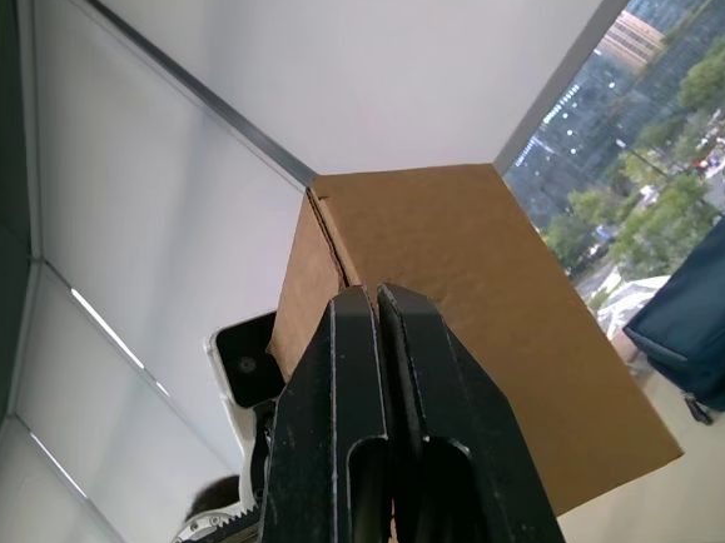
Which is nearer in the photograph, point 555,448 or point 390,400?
point 390,400

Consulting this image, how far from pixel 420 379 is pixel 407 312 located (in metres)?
0.016

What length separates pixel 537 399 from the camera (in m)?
0.114

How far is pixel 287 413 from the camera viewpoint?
65mm

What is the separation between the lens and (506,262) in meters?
0.132

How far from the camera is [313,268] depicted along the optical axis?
143 millimetres

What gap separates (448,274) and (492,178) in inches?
1.58

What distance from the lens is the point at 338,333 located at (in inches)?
3.00

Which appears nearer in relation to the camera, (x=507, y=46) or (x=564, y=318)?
(x=564, y=318)

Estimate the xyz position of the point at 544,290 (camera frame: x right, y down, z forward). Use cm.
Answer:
(4.7, 0.5, 13.0)

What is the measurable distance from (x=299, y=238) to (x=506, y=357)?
0.070m

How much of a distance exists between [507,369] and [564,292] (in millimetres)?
30

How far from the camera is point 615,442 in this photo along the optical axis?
0.112m

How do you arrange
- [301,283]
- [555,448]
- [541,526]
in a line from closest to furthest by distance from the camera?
[541,526] < [555,448] < [301,283]

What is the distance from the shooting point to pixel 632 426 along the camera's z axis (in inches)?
4.55

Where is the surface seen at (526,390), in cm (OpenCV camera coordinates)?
(3.8, 2.8, 11.5)

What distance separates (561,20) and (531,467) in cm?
89.4

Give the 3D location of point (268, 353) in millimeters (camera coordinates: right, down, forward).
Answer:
(-44, 39, 231)

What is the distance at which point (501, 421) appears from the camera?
65 millimetres

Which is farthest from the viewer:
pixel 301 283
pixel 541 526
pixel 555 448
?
pixel 301 283

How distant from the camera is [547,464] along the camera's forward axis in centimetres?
10.7

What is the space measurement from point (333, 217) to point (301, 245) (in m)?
0.030
